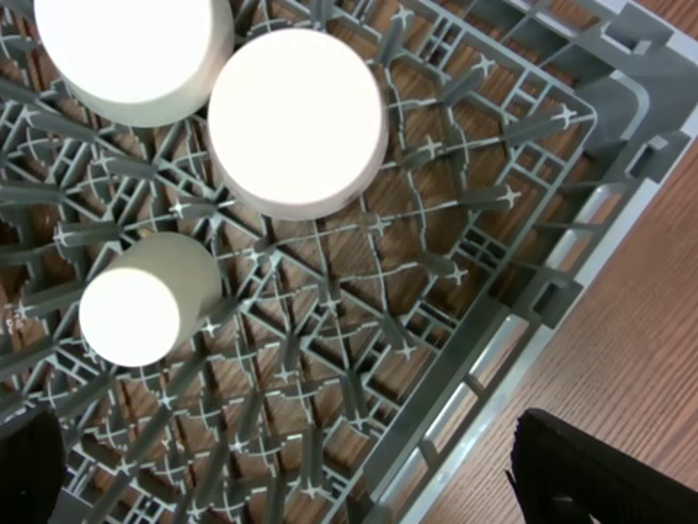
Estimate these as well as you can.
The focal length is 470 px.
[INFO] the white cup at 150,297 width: 60 millimeters
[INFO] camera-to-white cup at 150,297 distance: 257 millimeters
